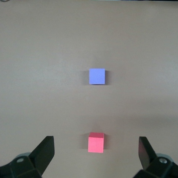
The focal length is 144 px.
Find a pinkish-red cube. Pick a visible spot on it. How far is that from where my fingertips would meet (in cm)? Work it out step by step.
Where the fingertips would meet: at (96, 144), depth: about 16.4 cm
Pinkish-red cube: at (96, 142), depth: about 57.2 cm
Forward = object depth - fingertip depth = 57.2 - 16.4 = 40.8 cm
Right of the fingertips: about -2.6 cm
Down from the fingertips: about 14.5 cm
Total distance = sqrt(forward^2 + right^2 + down^2) = sqrt(40.8^2 + (-2.6)^2 + 14.5^2) = 43.4 cm
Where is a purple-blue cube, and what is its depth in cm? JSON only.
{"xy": [97, 76], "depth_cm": 56.1}
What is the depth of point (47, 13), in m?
0.612
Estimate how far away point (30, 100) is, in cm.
62.5
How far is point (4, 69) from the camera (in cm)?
62.1
